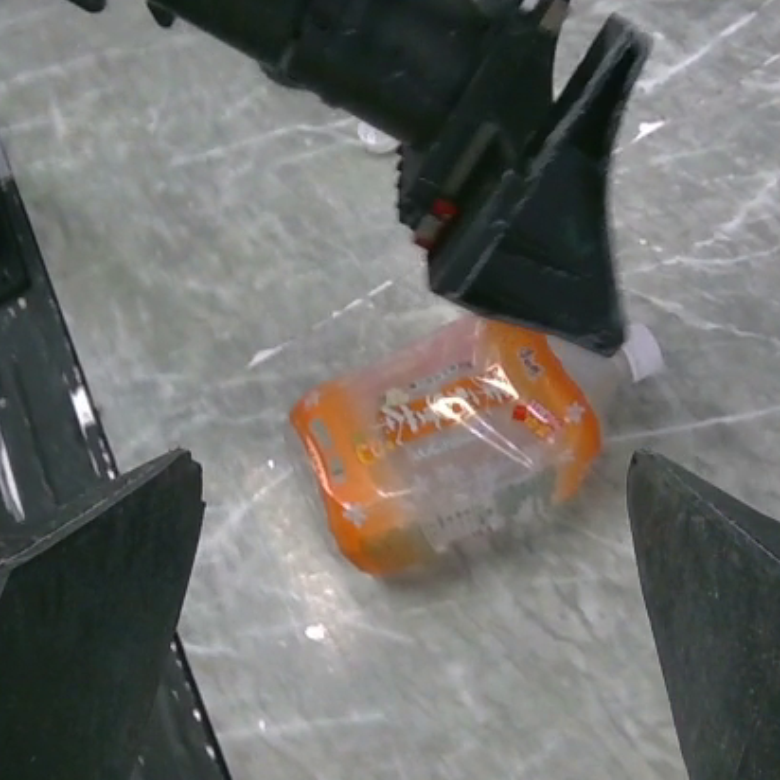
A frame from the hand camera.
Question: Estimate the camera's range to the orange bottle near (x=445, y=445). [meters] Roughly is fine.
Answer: 0.37 m

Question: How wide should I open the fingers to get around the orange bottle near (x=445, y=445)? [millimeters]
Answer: 113 mm

